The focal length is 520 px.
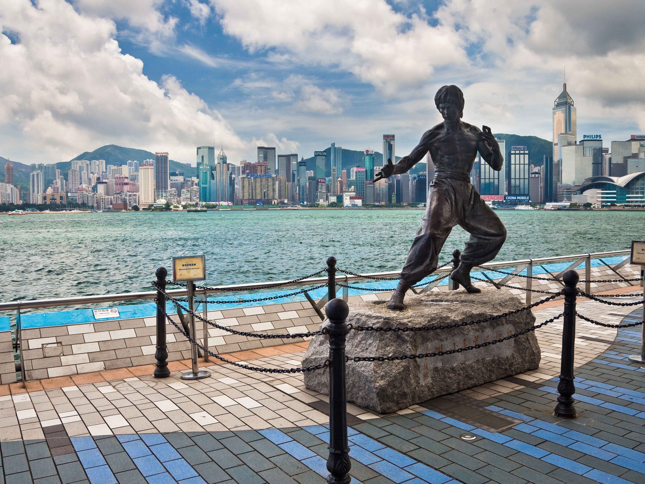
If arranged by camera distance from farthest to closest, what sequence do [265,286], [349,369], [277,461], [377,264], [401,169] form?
[377,264]
[265,286]
[401,169]
[349,369]
[277,461]

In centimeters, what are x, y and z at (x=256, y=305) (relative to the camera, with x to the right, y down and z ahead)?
(-113, 109, 888)

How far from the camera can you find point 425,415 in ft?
16.9

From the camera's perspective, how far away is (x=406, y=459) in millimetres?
4161

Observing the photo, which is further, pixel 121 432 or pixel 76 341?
pixel 76 341

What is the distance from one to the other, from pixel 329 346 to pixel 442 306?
9.25 feet

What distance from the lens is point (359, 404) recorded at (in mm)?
5436

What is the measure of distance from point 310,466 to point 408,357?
155 cm

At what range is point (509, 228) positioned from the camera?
2972 inches

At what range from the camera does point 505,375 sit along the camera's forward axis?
20.8ft

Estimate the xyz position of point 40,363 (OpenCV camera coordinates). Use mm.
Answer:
(-3551, 1534, 6611)

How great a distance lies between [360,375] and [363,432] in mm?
734

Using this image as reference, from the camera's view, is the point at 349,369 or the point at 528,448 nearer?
the point at 528,448

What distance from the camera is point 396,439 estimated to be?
457 cm

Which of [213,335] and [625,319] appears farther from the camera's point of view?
[625,319]

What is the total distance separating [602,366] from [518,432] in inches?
112

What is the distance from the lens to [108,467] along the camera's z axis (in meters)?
4.08

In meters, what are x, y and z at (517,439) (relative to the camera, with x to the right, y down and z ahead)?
(1.71, 1.73, 4.52)

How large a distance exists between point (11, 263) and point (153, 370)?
118 feet

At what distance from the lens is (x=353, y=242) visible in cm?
5196

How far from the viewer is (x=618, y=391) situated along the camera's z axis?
18.9 ft

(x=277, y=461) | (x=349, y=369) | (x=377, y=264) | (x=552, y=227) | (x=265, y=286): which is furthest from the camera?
(x=552, y=227)

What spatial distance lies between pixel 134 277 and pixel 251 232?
1726 inches
